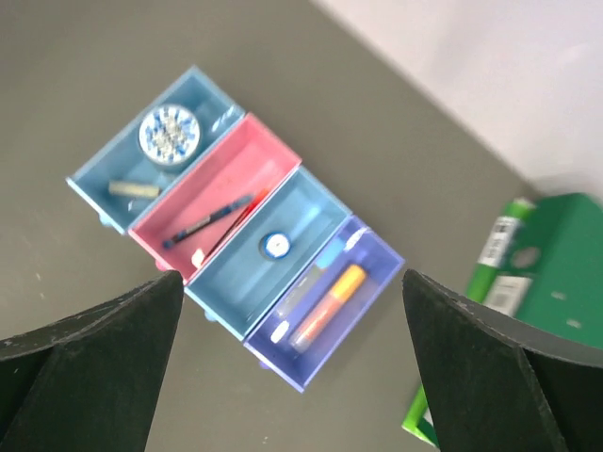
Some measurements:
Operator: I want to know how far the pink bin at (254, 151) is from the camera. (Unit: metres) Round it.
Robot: 0.44 m
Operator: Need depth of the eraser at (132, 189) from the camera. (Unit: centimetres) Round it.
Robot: 40 cm
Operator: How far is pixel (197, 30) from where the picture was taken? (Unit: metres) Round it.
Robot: 0.46 m
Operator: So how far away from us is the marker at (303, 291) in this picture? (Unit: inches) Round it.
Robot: 17 in
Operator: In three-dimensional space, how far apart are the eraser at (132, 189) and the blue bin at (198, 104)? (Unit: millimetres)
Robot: 120 mm
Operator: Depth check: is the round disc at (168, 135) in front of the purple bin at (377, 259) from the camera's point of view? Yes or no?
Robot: yes
